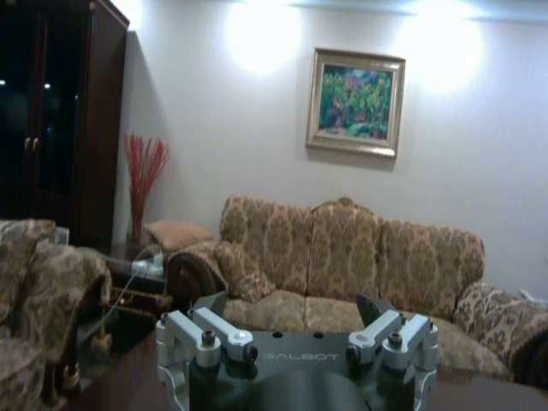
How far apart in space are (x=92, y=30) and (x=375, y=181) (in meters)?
2.548

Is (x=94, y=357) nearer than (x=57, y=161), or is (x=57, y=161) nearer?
(x=94, y=357)

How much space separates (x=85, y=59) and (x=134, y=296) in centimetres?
156.7

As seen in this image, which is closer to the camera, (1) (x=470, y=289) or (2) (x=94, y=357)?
(2) (x=94, y=357)

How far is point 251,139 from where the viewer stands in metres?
2.555

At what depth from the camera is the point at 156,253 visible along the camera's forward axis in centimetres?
207.5

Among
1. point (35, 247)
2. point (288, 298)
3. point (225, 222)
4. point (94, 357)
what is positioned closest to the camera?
point (35, 247)

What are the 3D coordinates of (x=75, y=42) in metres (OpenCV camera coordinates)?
(-1.645, -1.023, 2.281)

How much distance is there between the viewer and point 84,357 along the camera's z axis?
142.8 cm

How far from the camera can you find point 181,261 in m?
1.671

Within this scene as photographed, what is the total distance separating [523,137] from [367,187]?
4.298ft

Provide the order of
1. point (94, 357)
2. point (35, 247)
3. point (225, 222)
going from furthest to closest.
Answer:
point (225, 222) > point (94, 357) > point (35, 247)

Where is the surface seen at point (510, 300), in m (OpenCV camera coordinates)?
(1.404, 0.412, 1.637)

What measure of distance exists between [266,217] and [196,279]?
0.741 metres

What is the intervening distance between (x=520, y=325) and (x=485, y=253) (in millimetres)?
985

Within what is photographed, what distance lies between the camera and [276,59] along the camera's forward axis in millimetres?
2533

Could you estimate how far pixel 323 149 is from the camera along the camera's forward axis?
248.9cm

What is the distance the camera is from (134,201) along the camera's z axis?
2.445m

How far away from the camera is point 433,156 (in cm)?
238.1

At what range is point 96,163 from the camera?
2.434 meters

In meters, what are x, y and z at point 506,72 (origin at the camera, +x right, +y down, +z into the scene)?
(1.942, -0.855, 2.311)

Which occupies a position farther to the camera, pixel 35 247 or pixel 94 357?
pixel 94 357

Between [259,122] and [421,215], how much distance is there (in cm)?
155.1
